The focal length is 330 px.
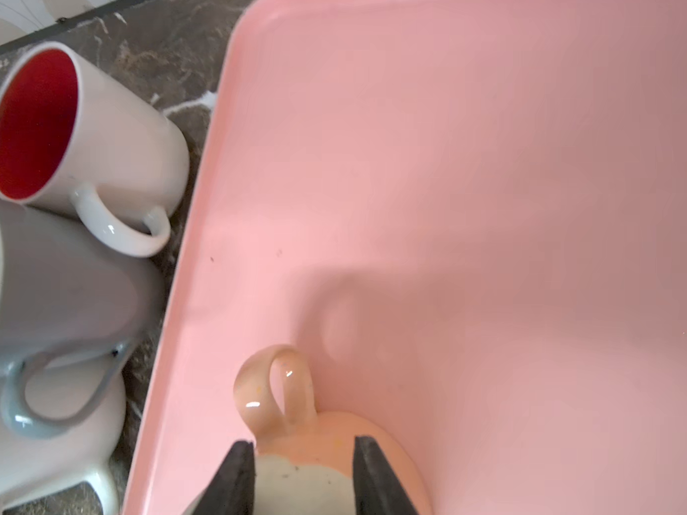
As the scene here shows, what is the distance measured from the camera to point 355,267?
182 mm

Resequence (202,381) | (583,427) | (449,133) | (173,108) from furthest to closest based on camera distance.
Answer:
(173,108) → (202,381) → (449,133) → (583,427)

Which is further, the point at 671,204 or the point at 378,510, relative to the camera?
the point at 671,204

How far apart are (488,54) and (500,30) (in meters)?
0.013

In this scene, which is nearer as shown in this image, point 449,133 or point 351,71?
point 449,133

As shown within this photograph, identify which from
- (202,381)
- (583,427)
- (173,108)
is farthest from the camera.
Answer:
(173,108)

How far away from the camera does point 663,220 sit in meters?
0.150

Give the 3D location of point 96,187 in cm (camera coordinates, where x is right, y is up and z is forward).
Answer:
(-13.0, 3.4, 16.1)

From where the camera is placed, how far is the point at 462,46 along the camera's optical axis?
0.183 metres

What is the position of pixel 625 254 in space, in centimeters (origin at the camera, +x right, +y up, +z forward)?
(11.4, 0.1, 15.1)

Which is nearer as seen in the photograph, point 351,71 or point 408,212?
point 408,212

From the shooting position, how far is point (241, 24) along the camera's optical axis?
21.5cm

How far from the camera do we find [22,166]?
18.3 cm

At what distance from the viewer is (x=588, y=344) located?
0.150 meters

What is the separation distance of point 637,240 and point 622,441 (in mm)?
75

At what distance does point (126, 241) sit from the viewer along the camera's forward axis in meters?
0.169

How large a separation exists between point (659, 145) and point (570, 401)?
105 mm

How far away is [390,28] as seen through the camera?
7.74 inches

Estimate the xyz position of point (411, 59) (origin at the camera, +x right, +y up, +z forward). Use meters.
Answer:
(0.035, 0.100, 0.190)

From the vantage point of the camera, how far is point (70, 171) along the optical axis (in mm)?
149

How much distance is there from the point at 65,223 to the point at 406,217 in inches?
6.98

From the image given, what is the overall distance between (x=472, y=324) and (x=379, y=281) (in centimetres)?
4.7

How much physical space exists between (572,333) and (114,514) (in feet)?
0.908
